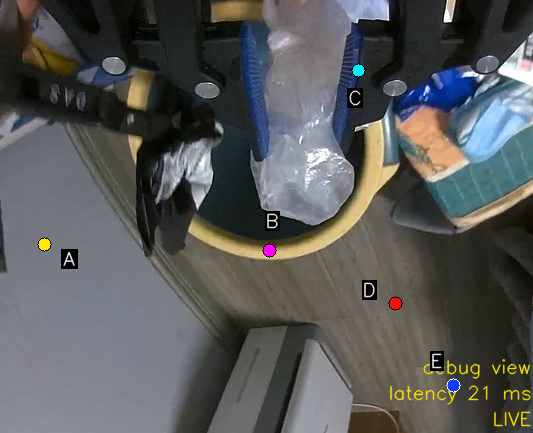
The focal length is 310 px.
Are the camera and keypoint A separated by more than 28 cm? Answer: Yes
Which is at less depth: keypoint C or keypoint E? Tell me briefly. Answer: keypoint C
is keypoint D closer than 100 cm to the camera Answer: Yes
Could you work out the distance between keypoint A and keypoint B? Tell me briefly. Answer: Somewhere around 48.3 cm.
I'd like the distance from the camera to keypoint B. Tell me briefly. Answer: Approximately 33.5 cm.
